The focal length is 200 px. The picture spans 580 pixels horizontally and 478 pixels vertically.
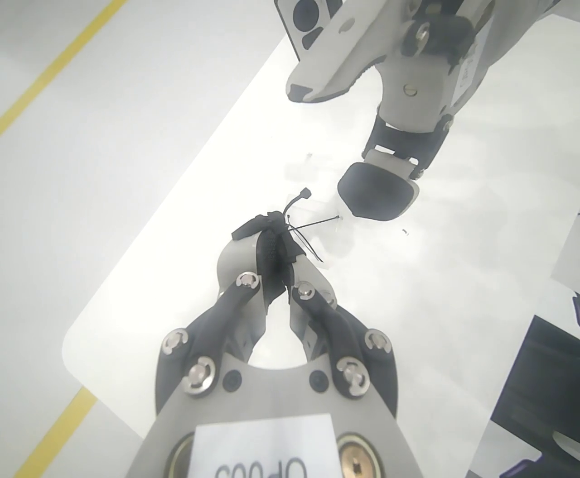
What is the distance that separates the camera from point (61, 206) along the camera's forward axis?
3.819 ft

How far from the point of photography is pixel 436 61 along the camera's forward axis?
3.54 inches

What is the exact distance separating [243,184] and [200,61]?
143.3 cm

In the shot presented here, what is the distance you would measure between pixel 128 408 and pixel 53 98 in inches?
77.06

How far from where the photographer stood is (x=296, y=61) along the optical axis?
1.332 feet

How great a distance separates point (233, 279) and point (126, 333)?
355mm

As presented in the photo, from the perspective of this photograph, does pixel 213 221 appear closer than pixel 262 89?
Yes

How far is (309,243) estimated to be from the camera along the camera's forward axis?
33.7 centimetres

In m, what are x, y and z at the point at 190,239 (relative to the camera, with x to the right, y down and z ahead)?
(-0.158, 0.004, 0.358)

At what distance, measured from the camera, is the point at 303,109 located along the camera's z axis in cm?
38.7

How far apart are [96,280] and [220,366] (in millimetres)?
1393

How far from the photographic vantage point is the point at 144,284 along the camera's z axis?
0.350m

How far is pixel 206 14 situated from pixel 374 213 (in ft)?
6.464

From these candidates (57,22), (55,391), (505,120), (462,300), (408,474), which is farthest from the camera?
(57,22)

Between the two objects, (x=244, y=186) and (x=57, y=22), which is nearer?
(x=244, y=186)

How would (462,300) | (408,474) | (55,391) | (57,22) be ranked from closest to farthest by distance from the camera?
(408,474) → (462,300) → (55,391) → (57,22)

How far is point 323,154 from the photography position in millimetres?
367

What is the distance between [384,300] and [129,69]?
1.907 metres

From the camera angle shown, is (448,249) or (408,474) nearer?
(408,474)

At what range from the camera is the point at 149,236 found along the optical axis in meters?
0.367

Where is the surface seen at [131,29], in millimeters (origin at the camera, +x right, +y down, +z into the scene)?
(-989, -1393, 1351)

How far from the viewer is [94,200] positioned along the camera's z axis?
45.52 inches

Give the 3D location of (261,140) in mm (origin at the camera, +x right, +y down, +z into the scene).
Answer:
(-33, -184, 383)
